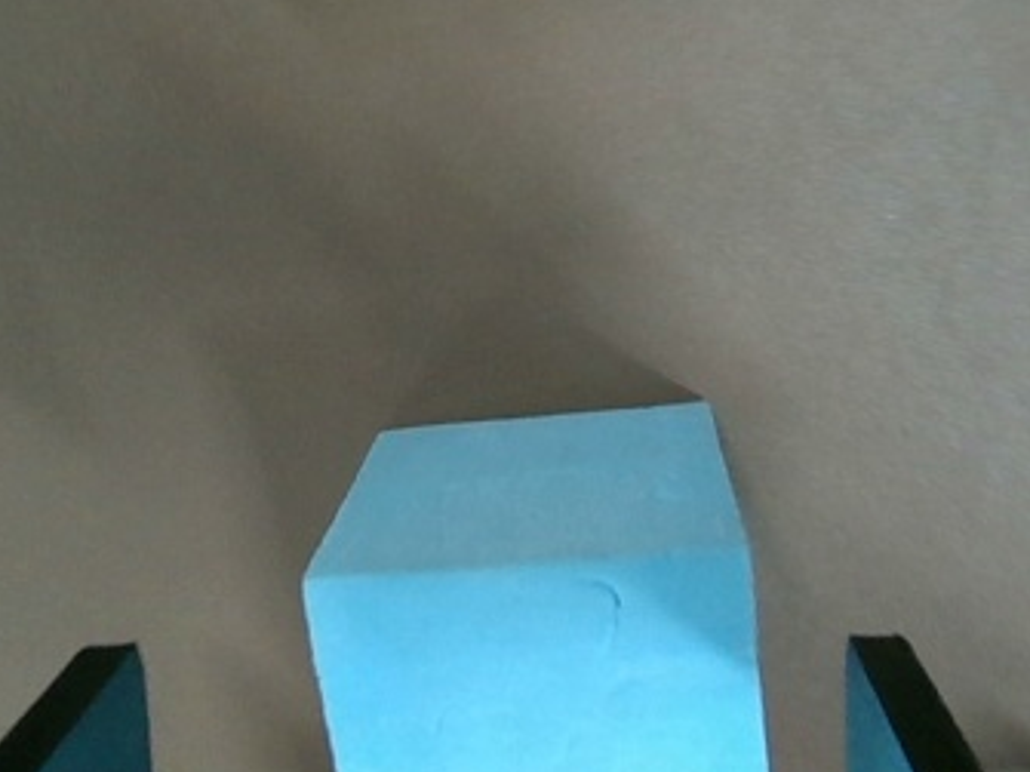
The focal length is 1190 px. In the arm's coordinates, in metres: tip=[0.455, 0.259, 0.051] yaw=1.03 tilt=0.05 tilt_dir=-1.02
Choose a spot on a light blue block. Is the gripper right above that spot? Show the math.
Light blue block: pixel (530, 585)
Where the gripper would land: (497, 662)
Error right in the picture ≈ 0.004 m
Error up in the picture ≈ 0.012 m
Picture right, in the arm's axes = (cos(yaw), sin(yaw)) = (cos(1.03), sin(1.03)) = (0.515, 0.857)
Picture up, in the arm's axes = (-sin(yaw), cos(yaw)) = (-0.857, 0.515)
Move = error right × picture right + error up × picture up = 0.004 × (0.515, 0.857) + 0.012 × (-0.857, 0.515) = (-0.008, 0.010) m
Goal = tip + move = (0.455, 0.259) + (-0.008, 0.010) = (0.447, 0.269) m
Length of the move = √((-0.008)² + 0.010²) = 0.013 m
Lined up (within 0.02 m)? 0.013 < 0.02, so yes
